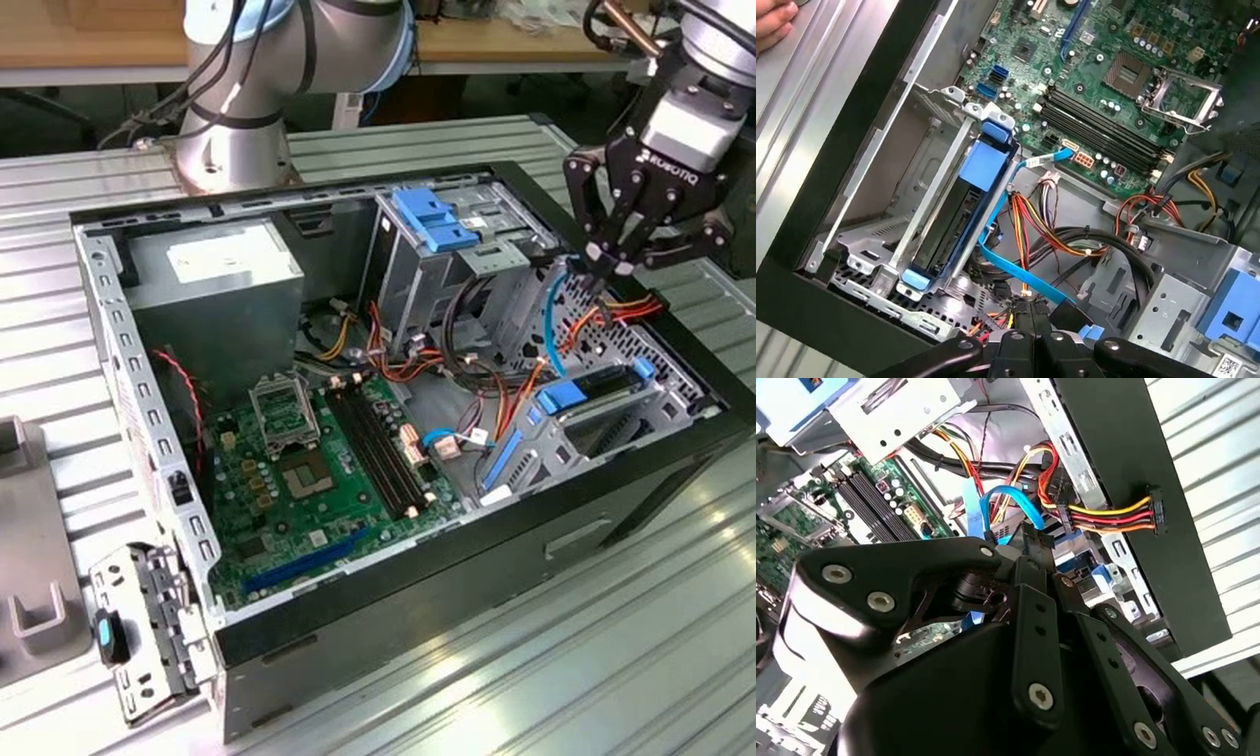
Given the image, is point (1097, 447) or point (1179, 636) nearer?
point (1097, 447)

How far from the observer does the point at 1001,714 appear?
0.213 feet

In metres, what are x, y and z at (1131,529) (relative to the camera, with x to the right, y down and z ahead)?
(0.067, -0.019, 0.167)

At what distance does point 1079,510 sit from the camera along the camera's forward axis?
169 millimetres

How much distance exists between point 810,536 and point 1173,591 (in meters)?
0.360

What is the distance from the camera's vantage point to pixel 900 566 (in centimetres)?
8.6

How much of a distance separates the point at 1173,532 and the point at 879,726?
0.176 meters

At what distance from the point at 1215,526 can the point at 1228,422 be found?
11.1 cm

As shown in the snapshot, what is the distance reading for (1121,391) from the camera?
14.2cm

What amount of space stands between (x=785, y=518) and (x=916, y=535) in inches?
5.34

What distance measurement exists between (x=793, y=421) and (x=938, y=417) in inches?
2.81

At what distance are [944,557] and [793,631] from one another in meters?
0.045

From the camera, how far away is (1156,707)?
0.322 feet

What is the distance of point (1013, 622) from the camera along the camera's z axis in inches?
3.43

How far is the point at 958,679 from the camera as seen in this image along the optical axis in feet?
0.223

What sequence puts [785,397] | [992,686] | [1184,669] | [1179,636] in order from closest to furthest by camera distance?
[992,686] < [785,397] < [1179,636] < [1184,669]

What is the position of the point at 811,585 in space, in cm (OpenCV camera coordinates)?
(-4.2, 0.4, 6.6)

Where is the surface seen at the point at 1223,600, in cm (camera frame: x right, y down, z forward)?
(28.5, 4.6, 40.6)

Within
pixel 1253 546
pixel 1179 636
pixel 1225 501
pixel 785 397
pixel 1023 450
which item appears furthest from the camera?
pixel 1253 546

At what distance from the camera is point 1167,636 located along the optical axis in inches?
8.66

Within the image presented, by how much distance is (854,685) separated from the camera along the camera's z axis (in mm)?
63

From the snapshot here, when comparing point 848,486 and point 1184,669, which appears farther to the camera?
point 1184,669

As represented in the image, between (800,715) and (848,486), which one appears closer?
(848,486)
